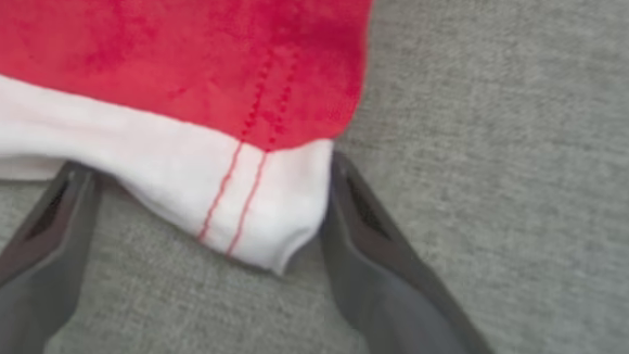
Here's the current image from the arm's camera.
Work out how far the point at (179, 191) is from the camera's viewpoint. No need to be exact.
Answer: Around 91 millimetres.
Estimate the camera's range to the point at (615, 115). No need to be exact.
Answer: About 106 millimetres.
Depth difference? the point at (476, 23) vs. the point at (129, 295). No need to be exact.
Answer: Roughly 21 millimetres farther from the camera.
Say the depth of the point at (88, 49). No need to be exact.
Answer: Somewhere near 99 millimetres.
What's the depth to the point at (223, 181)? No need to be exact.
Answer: Estimated at 92 millimetres.
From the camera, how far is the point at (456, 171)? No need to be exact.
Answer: The depth is 102 millimetres.
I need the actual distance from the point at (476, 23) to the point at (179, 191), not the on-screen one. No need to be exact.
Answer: Around 67 millimetres, point to point.
